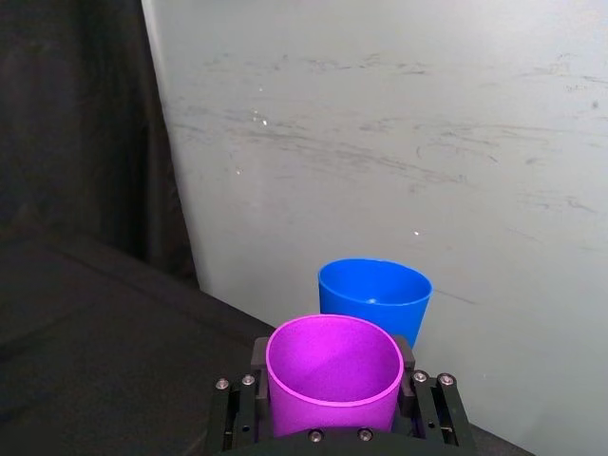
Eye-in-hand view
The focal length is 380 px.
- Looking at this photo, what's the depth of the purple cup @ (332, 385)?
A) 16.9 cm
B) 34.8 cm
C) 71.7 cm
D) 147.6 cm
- A
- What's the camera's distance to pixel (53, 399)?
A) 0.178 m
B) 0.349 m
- B
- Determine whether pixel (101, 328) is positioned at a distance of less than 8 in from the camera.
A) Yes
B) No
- B
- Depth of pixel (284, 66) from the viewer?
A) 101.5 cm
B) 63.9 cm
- B
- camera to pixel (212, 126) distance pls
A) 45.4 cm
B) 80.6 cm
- B
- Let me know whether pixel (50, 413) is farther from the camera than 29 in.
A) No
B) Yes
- A
